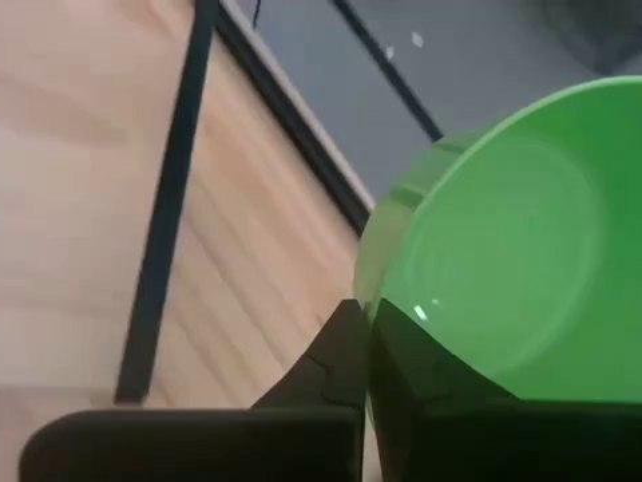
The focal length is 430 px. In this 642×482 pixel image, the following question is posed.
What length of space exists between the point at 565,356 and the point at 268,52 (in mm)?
390

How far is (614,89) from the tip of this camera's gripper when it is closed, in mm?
89

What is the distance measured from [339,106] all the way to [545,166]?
4.829ft

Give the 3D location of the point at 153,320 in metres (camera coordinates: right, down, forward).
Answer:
(-0.070, 0.033, 0.181)

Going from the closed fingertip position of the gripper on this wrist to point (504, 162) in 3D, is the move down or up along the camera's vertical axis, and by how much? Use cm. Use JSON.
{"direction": "up", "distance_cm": 4.5}

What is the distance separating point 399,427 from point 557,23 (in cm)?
259.1

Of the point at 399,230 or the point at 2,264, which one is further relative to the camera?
the point at 2,264

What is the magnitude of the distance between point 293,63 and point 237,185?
1265 mm

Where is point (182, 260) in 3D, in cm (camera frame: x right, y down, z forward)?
(-11.6, 1.6, 36.4)

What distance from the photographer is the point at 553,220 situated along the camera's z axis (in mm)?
157

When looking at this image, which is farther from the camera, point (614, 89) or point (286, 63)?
point (286, 63)

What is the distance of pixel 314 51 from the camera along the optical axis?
1.580 meters

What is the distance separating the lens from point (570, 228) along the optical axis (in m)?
0.159

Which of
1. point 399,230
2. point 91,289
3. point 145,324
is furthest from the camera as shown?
point 91,289

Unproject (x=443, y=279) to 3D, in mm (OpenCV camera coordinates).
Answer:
(44, 14, 154)

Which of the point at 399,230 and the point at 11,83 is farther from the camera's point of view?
the point at 11,83

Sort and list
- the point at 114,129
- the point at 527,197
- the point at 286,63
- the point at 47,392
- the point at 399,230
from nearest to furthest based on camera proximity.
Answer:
the point at 399,230 → the point at 527,197 → the point at 47,392 → the point at 114,129 → the point at 286,63

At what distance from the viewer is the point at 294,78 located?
1.510m

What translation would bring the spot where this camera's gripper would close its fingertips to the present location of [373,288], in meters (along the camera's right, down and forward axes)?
(0.002, -0.008, -0.007)

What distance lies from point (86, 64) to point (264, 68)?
0.530 ft

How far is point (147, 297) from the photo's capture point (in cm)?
18.1

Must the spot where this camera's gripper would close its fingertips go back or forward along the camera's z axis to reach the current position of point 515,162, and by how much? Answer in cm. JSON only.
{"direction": "forward", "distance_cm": 3.5}

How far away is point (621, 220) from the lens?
0.153 meters

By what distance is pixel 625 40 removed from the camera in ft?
6.569

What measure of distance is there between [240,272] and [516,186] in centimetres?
27.2

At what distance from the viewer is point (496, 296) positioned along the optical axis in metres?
0.162

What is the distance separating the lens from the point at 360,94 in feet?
5.244
